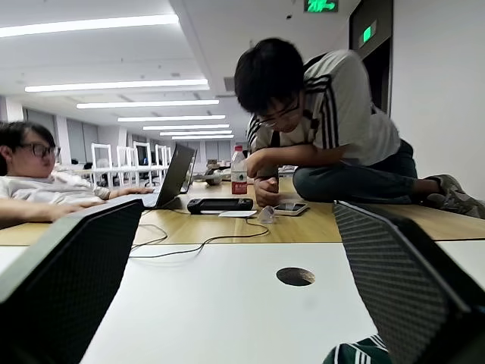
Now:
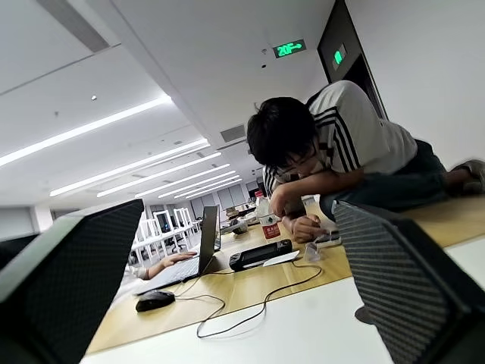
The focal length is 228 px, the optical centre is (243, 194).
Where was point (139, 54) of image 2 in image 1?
out of view
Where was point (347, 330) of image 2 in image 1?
[264, 280]
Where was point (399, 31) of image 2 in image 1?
[435, 26]
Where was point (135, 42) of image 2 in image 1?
out of view
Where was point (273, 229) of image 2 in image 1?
[241, 187]
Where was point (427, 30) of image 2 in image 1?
[460, 35]
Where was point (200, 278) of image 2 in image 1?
[155, 211]
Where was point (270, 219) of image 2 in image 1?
[241, 176]
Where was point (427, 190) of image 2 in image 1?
[394, 190]
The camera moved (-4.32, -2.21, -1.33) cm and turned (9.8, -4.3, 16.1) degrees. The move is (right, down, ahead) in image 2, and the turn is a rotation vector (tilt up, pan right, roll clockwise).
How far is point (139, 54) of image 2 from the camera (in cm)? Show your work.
Same point in image 1: out of view, so can't triangulate
Depth ≈ 226.8 cm
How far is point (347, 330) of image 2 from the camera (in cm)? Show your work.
Same point in image 1: (264, 280)
Lens distortion: small
Corrected for the turn = (264, 280) rotated by (-9.8, 4.3, -16.1) degrees = (315, 316)
Shift in x = 315 - 347 = -32 px
Pixels from centre = 315 - 243 = 72 px
Depth = (focal length · move right - pixels from centre · move ahead) / shift = (228 · (-4.32) - 72 · (-1.33)) / (-32) = (-984.96 - (-95.76)) / (-32) = -889.2 / (-32) = 27.8 cm
